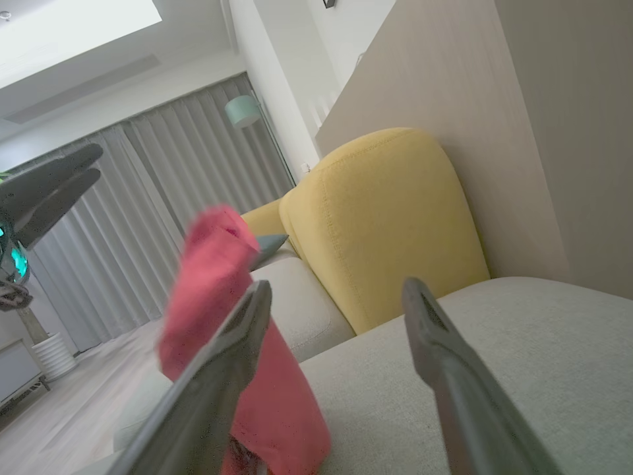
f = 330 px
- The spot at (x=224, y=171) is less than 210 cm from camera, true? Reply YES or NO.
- NO.
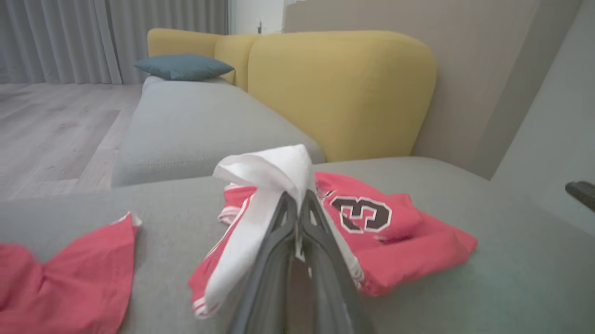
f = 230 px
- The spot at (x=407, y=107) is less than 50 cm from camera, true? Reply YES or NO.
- NO.
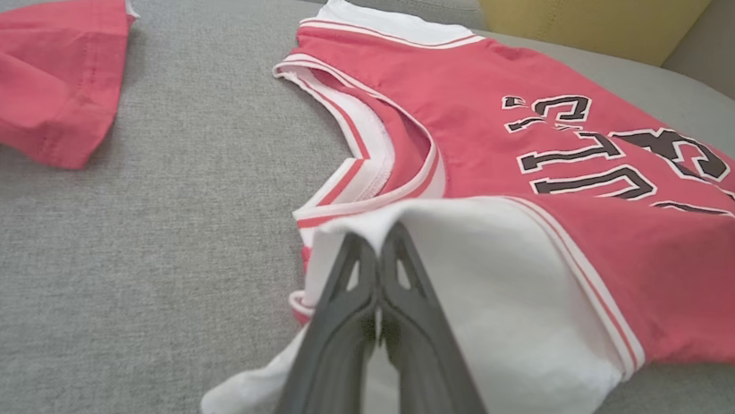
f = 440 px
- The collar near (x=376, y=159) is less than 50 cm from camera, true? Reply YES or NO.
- YES.
